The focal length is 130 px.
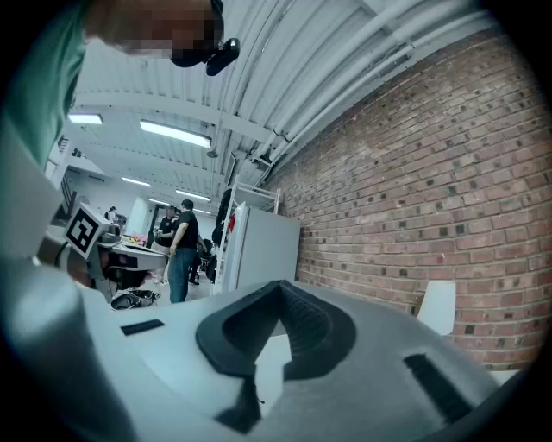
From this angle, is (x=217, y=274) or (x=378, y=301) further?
(x=217, y=274)

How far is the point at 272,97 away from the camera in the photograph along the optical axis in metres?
1.297

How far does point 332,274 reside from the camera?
2.716 ft

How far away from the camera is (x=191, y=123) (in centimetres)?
173.2

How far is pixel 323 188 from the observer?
1109 mm

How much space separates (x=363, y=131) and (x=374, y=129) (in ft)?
0.337

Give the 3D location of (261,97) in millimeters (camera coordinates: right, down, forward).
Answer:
(-200, -1528, 1310)

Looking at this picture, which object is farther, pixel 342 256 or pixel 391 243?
pixel 342 256

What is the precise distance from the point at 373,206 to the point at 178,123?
9.965 feet

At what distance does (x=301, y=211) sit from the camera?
1346 mm

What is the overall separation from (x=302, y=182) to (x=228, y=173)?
1955 millimetres

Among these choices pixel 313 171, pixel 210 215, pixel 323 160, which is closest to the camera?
pixel 323 160

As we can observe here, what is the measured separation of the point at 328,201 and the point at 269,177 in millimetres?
1823

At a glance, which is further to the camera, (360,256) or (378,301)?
(360,256)

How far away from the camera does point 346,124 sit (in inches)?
38.15

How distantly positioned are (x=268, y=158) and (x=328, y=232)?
1647 millimetres

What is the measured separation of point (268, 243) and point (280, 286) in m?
0.927

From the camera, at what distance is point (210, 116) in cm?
145.7

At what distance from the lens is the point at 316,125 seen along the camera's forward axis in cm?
133.6

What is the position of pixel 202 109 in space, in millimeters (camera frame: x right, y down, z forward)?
(-1078, -1551, 1385)

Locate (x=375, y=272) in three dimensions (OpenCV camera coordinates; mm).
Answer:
(534, 300, 577)

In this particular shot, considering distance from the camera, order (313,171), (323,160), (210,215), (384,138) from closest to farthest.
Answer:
(384,138)
(323,160)
(313,171)
(210,215)

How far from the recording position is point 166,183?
3.854 metres
